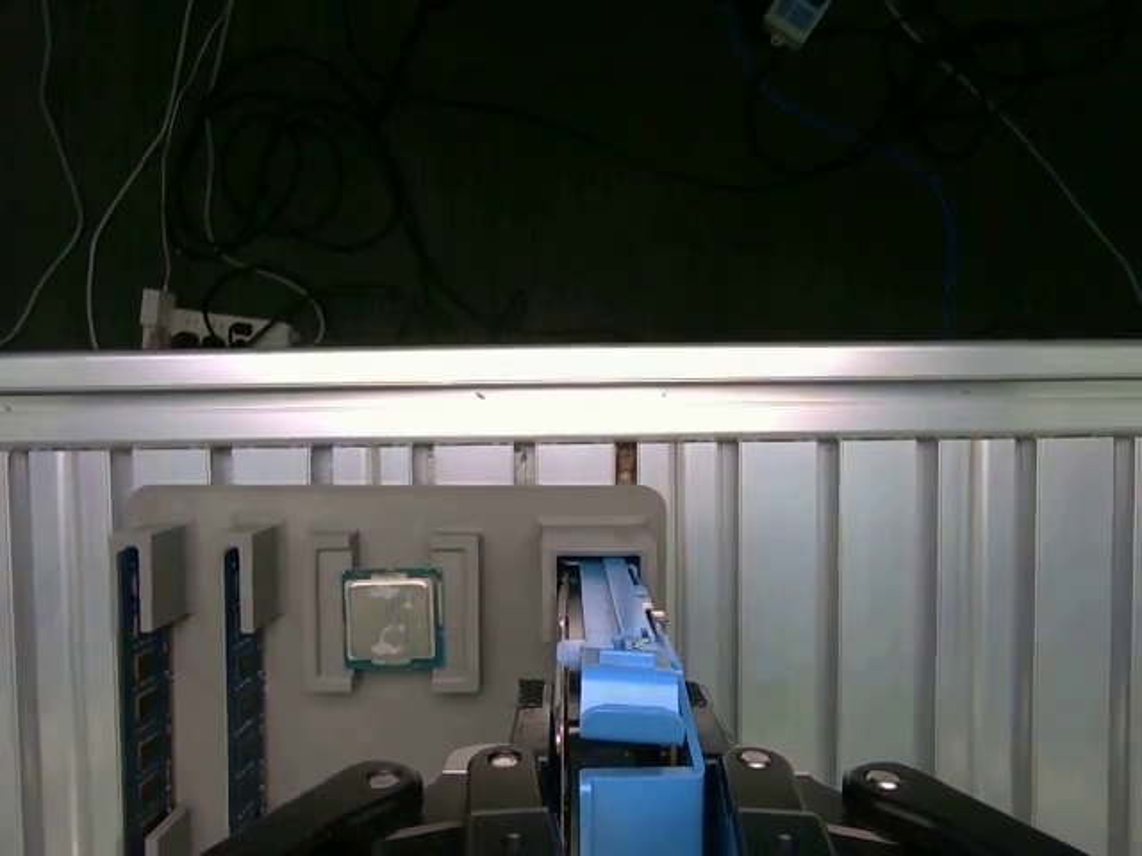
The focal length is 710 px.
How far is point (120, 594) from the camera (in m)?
0.243
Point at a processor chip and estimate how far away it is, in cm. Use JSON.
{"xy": [391, 623], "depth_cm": 25.9}
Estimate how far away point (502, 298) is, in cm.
110.0
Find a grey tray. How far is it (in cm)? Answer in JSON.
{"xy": [482, 518], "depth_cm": 27.0}
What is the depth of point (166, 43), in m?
1.098
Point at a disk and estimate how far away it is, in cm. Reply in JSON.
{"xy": [616, 687], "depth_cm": 12.5}
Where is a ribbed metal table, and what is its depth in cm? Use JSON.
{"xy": [894, 591], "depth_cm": 28.2}
